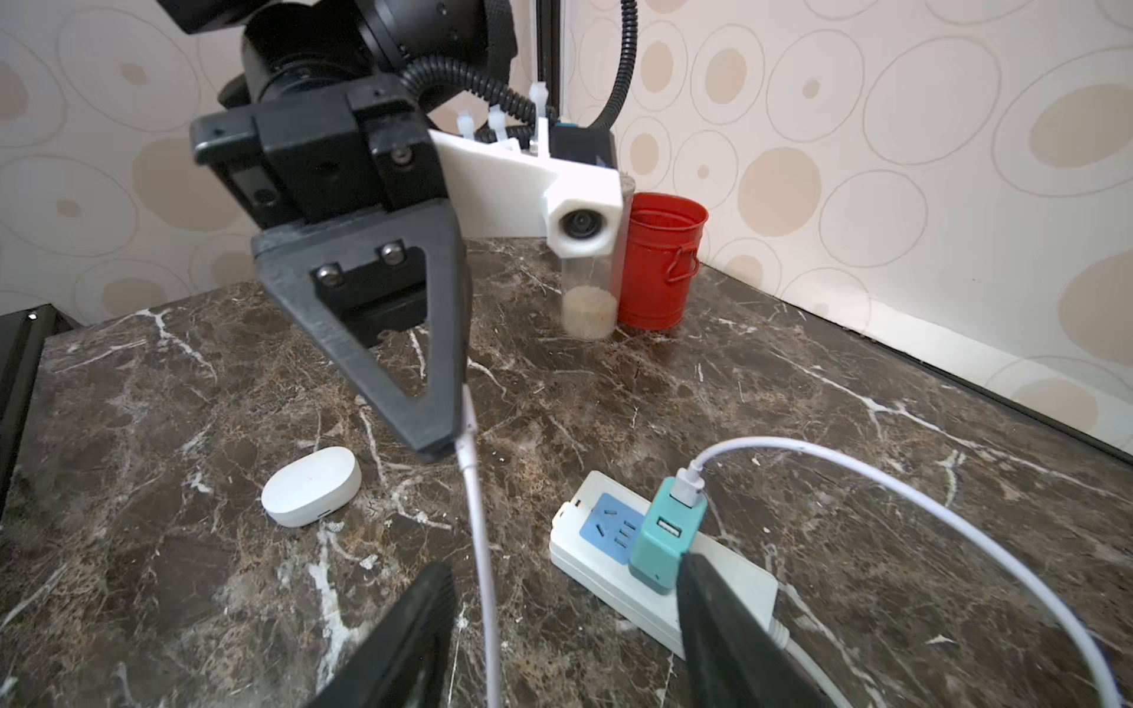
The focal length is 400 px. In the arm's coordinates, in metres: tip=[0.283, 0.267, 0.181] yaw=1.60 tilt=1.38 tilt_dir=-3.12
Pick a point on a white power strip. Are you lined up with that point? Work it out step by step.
White power strip: pixel (603, 576)
Going straight down, the gripper lands: below the image
Gap right in the image ≈ 0.026 m
Gap up in the image ≈ 0.065 m
Image right, in the arm's axes = (cos(yaw), sin(yaw)) = (cos(1.60), sin(1.60)) = (-0.029, 1.000)
Image up, in the arm's axes = (-sin(yaw), cos(yaw)) = (-1.000, -0.029)
Move = gap right × image right + gap up × image up = 0.026 × (-0.029, 1.000) + 0.065 × (-1.000, -0.029) = (-0.066, 0.024) m
New position = tip + move = (0.283, 0.267) + (-0.066, 0.024) = (0.217, 0.291) m
Length of the move = √((-0.066)² + 0.024²) = 0.070 m
Lined up (within 0.02 m)? 0.070 ≥ 0.02, so no
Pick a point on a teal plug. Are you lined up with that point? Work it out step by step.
Teal plug: pixel (670, 524)
Going straight down, the gripper lands: below the image
Gap right in the image ≈ 0.057 m
Gap up in the image ≈ 0.068 m
Image right, in the arm's axes = (cos(yaw), sin(yaw)) = (cos(1.60), sin(1.60)) = (-0.029, 1.000)
Image up, in the arm's axes = (-sin(yaw), cos(yaw)) = (-1.000, -0.029)
Move = gap right × image right + gap up × image up = 0.057 × (-0.029, 1.000) + 0.068 × (-1.000, -0.029) = (-0.070, 0.055) m
New position = tip + move = (0.283, 0.267) + (-0.070, 0.055) = (0.213, 0.322) m
Length of the move = √((-0.070)² + 0.055²) = 0.089 m
Lined up (within 0.02 m)? 0.089 ≥ 0.02, so no
